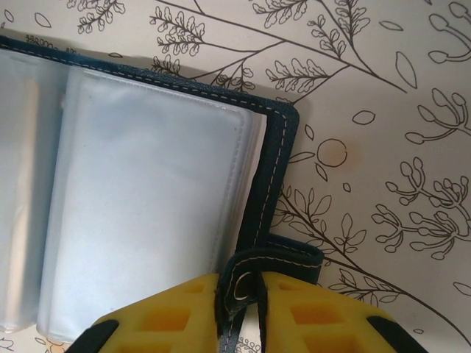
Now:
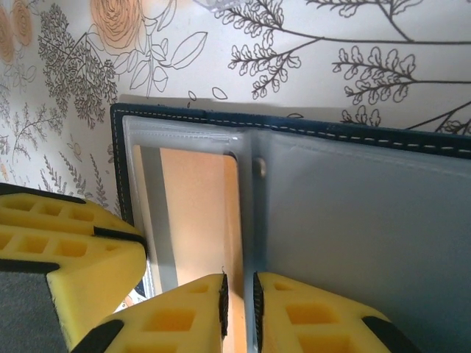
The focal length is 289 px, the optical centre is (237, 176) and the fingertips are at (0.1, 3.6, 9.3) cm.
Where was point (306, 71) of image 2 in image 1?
[129, 18]
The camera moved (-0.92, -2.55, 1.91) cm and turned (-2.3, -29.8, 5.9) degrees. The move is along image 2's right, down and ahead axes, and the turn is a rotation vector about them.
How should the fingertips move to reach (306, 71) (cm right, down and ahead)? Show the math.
Same point in image 1: (129, 18)
Lens distortion: small
With the camera's turn undone = (129, 18) rotated by (2.3, 29.8, -5.9) degrees = (268, 17)
Parallax in y = 17 − 71 = -54 px
Pixels from centre = 17 − 176 = -159 px
Depth = (focal length × move down − pixels from centre × move ahead) ÷ parallax = (289 × (-2.55) − (-159) × 1.91) ÷ (-54) = (-736.95 − (-303.69)) ÷ (-54) = -433.26 ÷ (-54) = 8.0 cm
Right of the camera = (x − centre x) × depth ÷ focal length = (306 − 237) × 8.0 ÷ 289 = 1.9 cm
Down from the camera = (y − centre y) × depth ÷ focal length = (71 − 176) × 8.0 ÷ 289 = -2.9 cm
From the fingertips = (right, down, depth) − fingertips = (1.9, -2.9, 8.0) − (0.1, 3.6, 9.3) = (1.8, -6.5, -1.3) cm
Between the fingers? no
